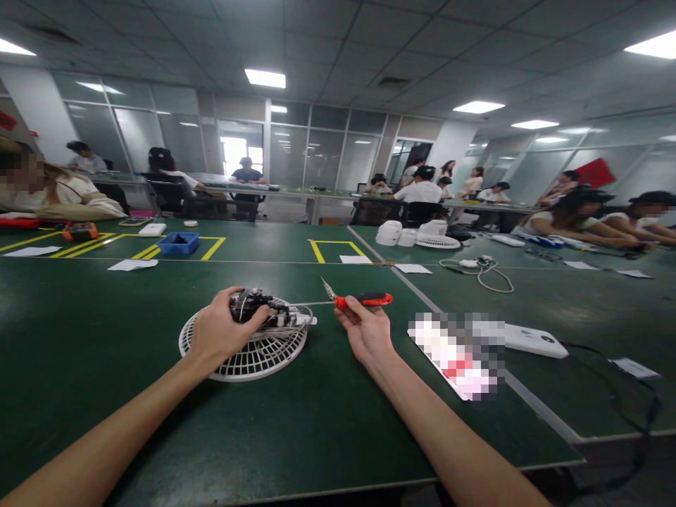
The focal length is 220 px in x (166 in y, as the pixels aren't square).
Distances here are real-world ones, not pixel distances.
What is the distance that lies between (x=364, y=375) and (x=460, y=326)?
263mm

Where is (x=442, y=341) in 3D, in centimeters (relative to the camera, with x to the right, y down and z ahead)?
(18.0, 20.5, 40.4)

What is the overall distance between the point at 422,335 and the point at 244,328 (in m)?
0.322

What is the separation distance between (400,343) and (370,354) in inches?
5.35

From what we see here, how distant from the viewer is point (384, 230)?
1054 mm

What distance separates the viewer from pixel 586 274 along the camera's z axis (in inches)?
41.45

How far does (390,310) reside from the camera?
0.531 meters

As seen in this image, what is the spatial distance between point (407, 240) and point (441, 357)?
76.4 cm

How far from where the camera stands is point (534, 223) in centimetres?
197.7

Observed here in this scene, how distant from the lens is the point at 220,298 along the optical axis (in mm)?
315

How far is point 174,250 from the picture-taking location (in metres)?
0.662

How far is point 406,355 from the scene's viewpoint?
15.82 inches

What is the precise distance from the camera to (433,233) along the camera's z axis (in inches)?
43.35

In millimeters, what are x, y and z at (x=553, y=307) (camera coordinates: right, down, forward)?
(590, 204, 686)

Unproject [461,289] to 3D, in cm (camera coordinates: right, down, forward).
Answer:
(35.7, 14.4, 69.7)

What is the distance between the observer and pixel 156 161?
2.034 meters
